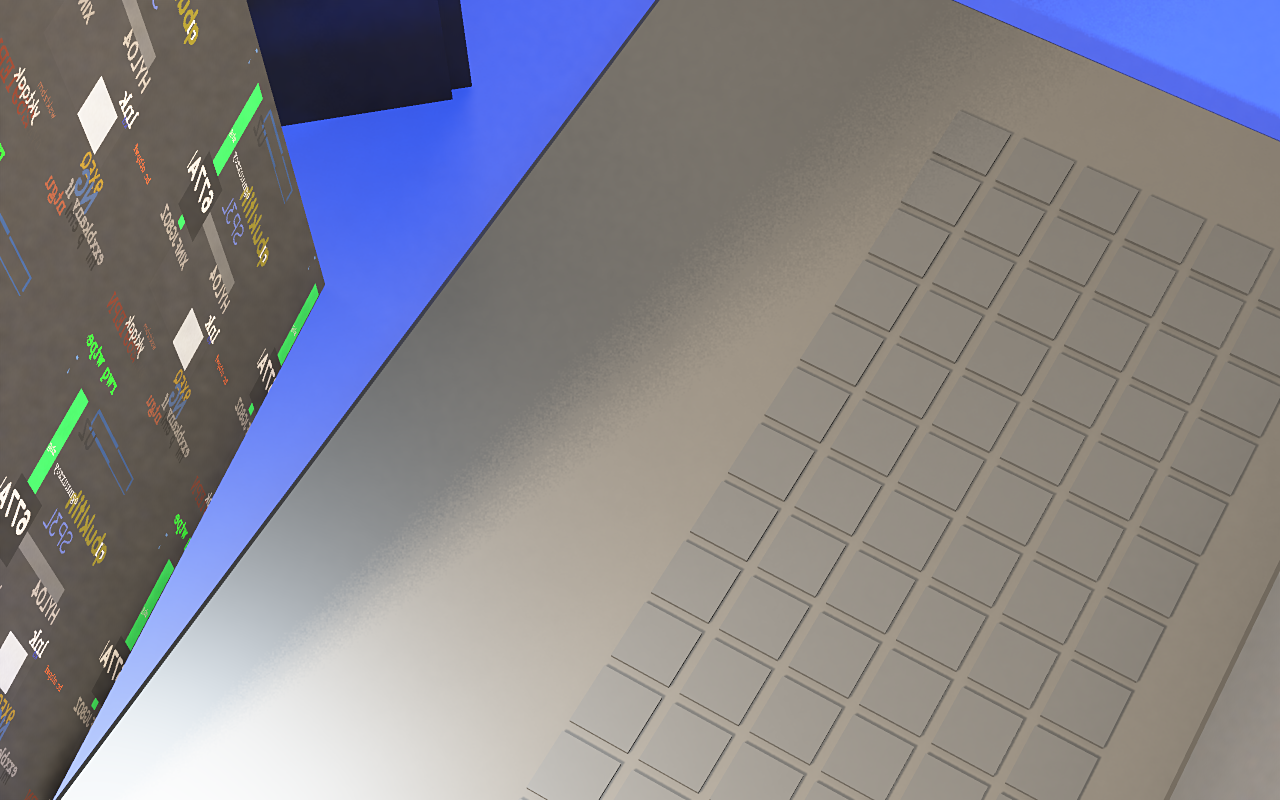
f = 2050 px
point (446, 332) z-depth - 21 inches.
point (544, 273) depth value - 21 inches.
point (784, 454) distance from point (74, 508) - 7 inches.
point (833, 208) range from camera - 22 inches.
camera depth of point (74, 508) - 18 inches.
